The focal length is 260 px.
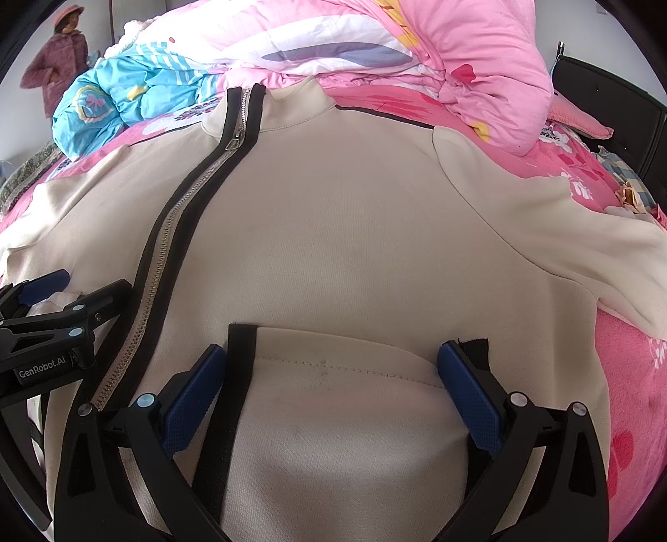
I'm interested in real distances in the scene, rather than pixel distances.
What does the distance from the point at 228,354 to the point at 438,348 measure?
0.304 feet

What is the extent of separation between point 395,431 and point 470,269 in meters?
0.094

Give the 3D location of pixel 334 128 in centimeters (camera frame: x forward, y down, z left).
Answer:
(21.8, -14.7, 0.1)

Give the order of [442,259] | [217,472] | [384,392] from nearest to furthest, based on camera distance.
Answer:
[217,472], [384,392], [442,259]

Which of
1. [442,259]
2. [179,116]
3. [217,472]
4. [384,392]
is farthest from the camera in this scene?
[179,116]

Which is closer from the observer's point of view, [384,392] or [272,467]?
[272,467]

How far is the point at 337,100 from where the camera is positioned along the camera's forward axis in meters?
0.327

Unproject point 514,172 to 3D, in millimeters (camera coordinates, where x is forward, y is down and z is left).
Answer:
(218, -120, -204)

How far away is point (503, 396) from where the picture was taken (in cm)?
6.2

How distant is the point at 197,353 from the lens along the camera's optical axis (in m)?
0.095

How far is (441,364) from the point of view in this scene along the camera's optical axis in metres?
0.100

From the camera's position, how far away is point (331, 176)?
0.165 m

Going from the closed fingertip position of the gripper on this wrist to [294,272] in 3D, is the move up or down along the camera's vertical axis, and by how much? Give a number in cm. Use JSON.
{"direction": "up", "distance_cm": 3.9}

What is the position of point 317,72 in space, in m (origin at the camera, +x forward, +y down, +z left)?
(0.403, -0.433, 0.040)

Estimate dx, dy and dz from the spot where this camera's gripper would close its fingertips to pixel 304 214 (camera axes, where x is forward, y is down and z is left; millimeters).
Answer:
(12, -73, 19)

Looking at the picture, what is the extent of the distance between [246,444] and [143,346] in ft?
0.213

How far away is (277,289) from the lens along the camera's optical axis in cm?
11.4

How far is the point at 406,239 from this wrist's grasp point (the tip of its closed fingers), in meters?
0.070

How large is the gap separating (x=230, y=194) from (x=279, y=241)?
0.184 feet

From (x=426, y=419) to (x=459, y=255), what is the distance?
90mm

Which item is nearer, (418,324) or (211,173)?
(418,324)

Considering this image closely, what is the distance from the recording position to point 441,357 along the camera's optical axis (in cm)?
10.0

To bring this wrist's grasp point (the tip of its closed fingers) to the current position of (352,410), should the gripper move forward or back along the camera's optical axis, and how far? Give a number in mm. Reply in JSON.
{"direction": "back", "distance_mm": 40}

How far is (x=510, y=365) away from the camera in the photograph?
98 millimetres

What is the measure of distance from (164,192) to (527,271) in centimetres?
26.0

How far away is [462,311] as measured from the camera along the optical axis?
0.114 m
